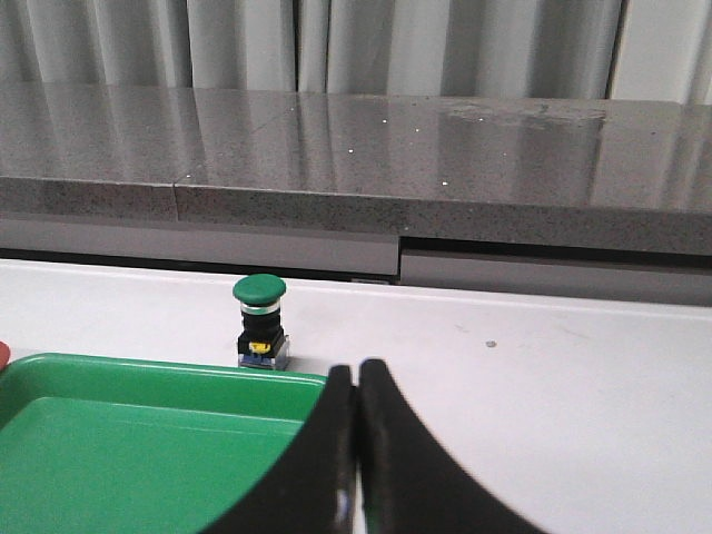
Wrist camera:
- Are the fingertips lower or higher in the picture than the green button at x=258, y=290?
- Lower.
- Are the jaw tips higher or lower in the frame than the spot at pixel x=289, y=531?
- Higher.
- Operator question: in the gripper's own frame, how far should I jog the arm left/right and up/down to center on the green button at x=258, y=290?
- Left: 7.2cm, down: 9.1cm.
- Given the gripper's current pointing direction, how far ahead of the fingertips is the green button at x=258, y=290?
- About 25.8cm.
